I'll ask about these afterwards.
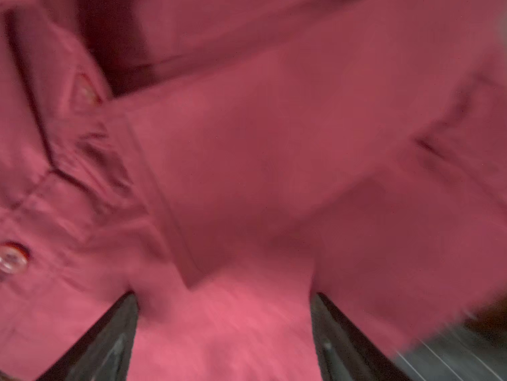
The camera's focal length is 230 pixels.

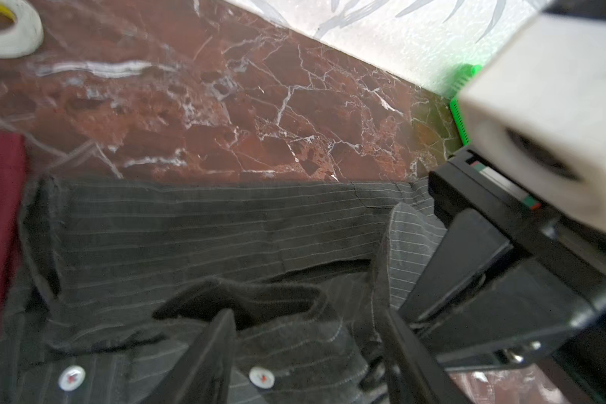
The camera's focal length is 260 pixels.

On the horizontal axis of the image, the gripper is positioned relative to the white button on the right.
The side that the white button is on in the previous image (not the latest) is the left.
